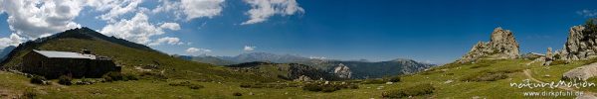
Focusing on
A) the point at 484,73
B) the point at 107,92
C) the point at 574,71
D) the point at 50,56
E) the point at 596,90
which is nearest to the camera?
the point at 596,90

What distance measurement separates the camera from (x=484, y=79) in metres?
38.5

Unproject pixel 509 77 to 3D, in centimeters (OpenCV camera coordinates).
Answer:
(1816, 244, 3803)

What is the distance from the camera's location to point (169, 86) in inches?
1876

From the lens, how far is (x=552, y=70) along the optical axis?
40.9m

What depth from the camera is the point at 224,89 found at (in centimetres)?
4734

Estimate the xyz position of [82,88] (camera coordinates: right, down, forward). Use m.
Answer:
(-19.29, 3.50, 39.47)

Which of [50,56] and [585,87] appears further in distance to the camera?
[50,56]

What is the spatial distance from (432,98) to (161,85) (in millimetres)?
30164

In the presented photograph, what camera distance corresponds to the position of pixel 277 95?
4134 cm

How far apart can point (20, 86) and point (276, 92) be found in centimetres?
2205

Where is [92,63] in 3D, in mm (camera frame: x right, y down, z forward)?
(-31822, 2224, 68250)

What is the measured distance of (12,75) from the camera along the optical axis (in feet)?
142

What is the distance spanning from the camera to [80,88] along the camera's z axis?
39406mm

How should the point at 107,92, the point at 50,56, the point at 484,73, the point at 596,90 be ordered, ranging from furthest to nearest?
the point at 50,56
the point at 484,73
the point at 107,92
the point at 596,90

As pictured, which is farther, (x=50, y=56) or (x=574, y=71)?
(x=50, y=56)

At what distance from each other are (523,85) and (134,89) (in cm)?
3292

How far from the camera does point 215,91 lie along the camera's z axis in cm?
4428

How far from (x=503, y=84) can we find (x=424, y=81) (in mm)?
17066

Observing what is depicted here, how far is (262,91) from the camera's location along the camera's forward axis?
1785 inches

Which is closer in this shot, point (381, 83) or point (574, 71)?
point (574, 71)

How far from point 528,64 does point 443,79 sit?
73.6ft

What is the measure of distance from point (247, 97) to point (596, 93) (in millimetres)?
26113
